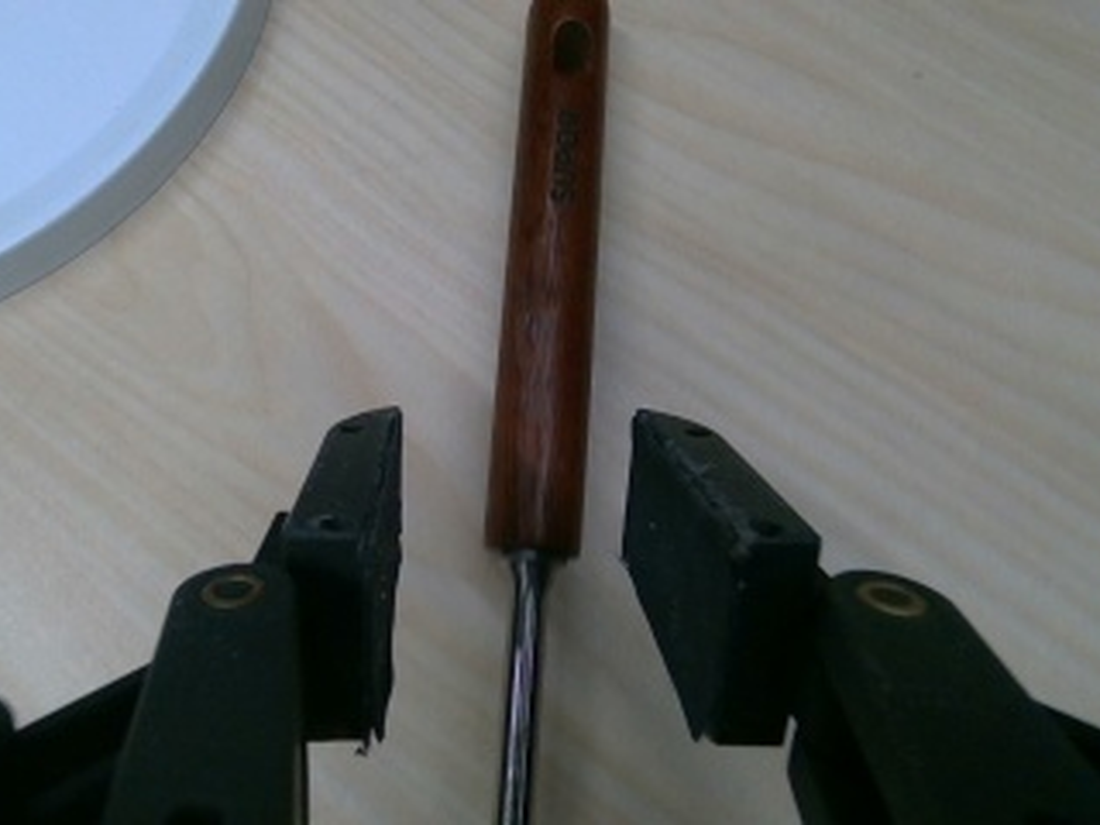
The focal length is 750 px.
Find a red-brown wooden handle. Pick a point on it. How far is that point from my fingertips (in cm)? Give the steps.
Where the fingertips would meet: pixel (501, 456), depth ≈ 11.2 cm
Red-brown wooden handle: pixel (541, 386), depth ≈ 13.5 cm
Ahead = object depth - fingertip depth = 13.5 - 11.2 = 2.3 cm
Right of the fingertips ≈ 0.9 cm
Down from the fingertips ≈ -1.1 cm
Distance = √(ahead² + right² + down²) = √(2.3² + 0.9² + (-1.1)²) = 2.7 cm
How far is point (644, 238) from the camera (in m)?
0.160
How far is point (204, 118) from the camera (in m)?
0.169
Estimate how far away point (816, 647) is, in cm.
6.9
